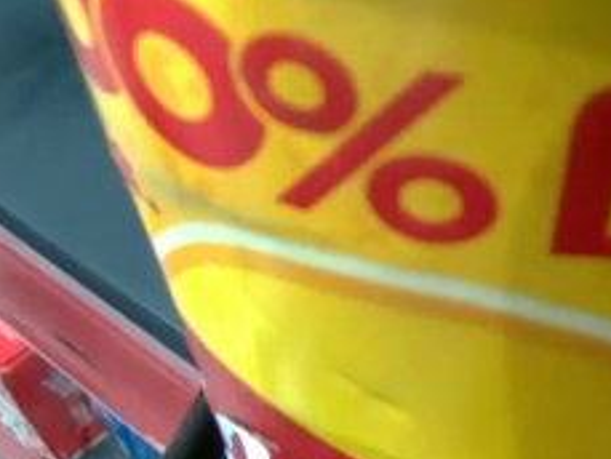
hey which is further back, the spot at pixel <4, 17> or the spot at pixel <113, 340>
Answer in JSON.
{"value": "spot at pixel <4, 17>"}
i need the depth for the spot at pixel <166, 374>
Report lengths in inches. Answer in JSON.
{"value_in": 11.8}
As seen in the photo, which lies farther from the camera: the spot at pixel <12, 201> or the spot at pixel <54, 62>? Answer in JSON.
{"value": "spot at pixel <54, 62>"}
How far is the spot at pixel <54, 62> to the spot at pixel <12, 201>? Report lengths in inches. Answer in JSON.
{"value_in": 3.9}
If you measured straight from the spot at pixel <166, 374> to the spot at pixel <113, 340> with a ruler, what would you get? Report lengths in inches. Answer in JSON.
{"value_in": 1.1}
